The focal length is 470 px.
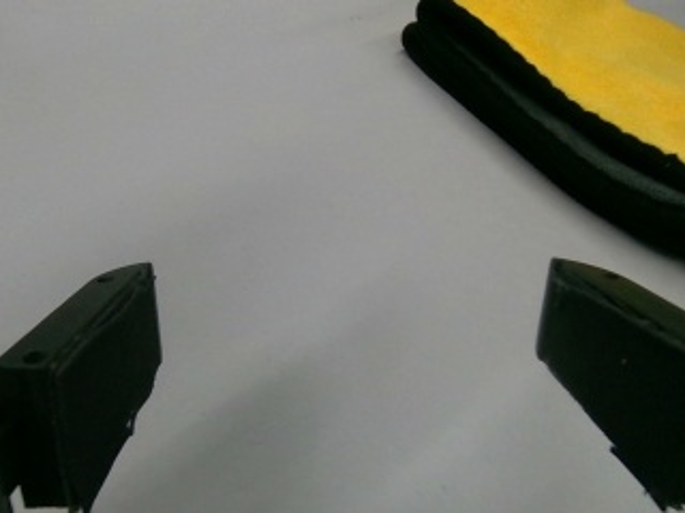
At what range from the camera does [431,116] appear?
24.4cm

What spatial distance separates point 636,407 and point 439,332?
0.300ft

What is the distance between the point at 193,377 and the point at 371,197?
10.5 cm

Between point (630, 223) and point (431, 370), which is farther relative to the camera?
point (630, 223)

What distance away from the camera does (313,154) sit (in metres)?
0.21

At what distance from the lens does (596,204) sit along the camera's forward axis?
0.702 ft

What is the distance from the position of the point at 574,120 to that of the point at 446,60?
74 mm

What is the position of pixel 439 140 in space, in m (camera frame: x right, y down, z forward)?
(0.047, -0.057, 0.233)

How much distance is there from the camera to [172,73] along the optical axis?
0.787 feet

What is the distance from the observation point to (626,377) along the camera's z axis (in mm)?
78

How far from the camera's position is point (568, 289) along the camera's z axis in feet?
0.29

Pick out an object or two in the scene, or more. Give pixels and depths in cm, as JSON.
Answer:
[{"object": "cloth", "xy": [617, 75], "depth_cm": 24.9}]

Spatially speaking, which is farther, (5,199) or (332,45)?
(332,45)

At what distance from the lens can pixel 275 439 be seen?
137 millimetres

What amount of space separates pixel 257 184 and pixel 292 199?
0.67 inches

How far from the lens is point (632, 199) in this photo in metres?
0.20

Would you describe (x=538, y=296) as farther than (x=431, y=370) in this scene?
Yes

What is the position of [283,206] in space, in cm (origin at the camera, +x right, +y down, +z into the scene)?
(-2.5, -2.1, 19.3)
